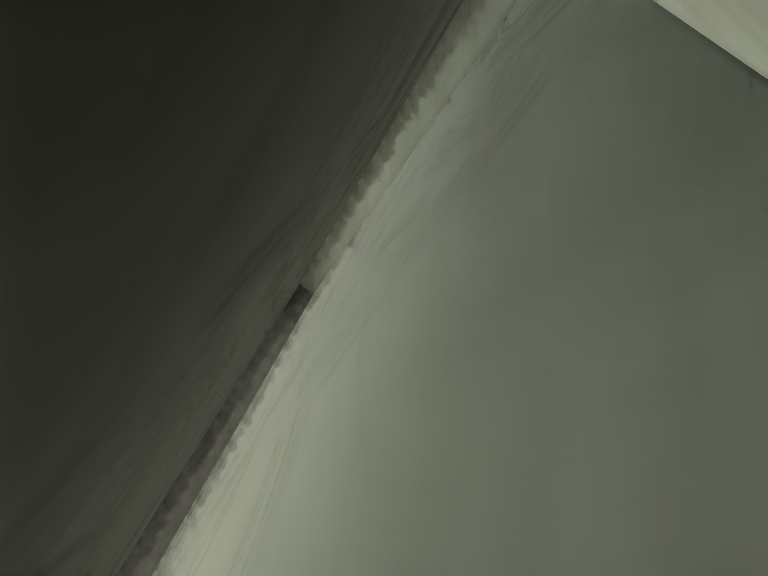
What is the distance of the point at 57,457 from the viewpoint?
0.12 m

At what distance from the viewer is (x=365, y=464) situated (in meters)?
0.24

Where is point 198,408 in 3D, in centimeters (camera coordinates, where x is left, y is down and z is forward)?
(33.5, 21.8, 55.2)

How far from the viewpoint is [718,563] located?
2.81 inches

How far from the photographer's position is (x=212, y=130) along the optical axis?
91mm

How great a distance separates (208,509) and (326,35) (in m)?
1.34

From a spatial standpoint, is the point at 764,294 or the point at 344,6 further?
the point at 344,6

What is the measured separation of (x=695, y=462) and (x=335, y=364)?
47.9cm

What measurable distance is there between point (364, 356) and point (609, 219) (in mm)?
310

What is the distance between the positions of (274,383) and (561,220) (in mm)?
1421

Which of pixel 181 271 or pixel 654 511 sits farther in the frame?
pixel 181 271

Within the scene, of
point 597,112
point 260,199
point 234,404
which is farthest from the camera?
point 234,404

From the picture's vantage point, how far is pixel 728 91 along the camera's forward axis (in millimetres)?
136

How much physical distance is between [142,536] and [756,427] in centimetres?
259.5

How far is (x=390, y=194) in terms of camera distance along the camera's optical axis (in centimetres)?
137.0

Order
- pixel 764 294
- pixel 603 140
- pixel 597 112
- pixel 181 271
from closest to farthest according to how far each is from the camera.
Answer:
pixel 764 294 < pixel 181 271 < pixel 603 140 < pixel 597 112

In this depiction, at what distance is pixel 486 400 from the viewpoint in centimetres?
16.5

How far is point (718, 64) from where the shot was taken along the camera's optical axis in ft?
0.49

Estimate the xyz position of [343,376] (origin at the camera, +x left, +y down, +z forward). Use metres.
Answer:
(0.058, 0.127, 0.439)

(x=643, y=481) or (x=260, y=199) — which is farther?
(x=260, y=199)

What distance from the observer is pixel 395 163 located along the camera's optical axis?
1687 mm

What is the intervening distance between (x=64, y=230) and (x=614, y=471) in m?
0.16

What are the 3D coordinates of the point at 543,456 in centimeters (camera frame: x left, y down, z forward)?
(-6.3, 6.7, 12.1)
